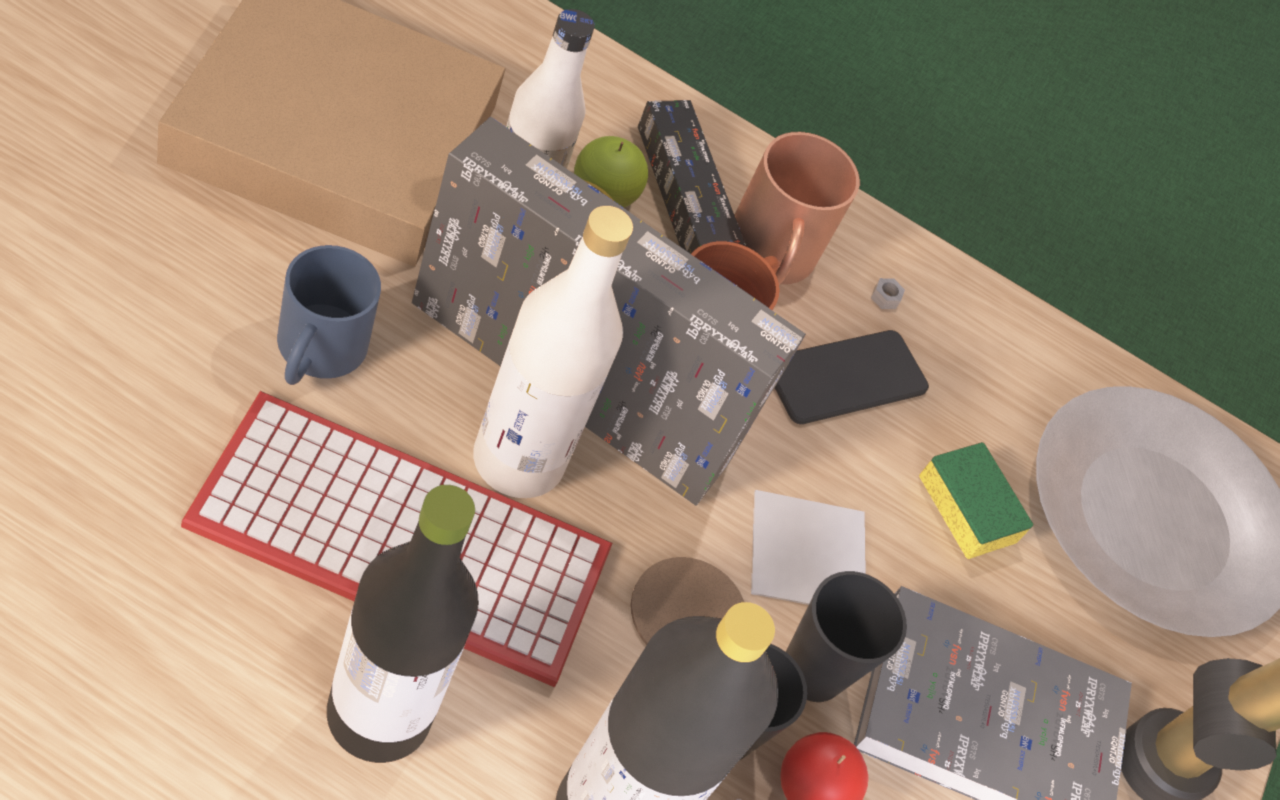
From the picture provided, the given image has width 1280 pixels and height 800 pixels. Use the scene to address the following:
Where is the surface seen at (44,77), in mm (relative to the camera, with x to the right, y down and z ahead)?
(-513, -278, 1395)

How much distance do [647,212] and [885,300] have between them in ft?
0.768

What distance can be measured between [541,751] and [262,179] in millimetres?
533

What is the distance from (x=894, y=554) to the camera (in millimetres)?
1355

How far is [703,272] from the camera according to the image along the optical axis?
1.214 metres

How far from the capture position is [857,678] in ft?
3.976

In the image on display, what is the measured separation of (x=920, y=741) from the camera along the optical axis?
123.4 cm

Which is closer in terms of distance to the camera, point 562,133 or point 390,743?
point 390,743

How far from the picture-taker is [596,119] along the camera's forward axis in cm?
154.1

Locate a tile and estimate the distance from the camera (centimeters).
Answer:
(802, 545), 133.2 centimeters

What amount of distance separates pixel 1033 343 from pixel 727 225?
12.56 inches

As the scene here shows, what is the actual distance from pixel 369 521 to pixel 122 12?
1.845 feet

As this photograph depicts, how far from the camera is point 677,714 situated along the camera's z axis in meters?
0.950

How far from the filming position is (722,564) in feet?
4.283

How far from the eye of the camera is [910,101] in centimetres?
261.2

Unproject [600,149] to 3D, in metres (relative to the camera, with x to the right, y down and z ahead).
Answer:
(-0.035, -0.223, 1.440)

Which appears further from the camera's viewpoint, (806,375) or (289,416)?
(806,375)

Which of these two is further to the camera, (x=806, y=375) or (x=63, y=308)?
(x=806, y=375)
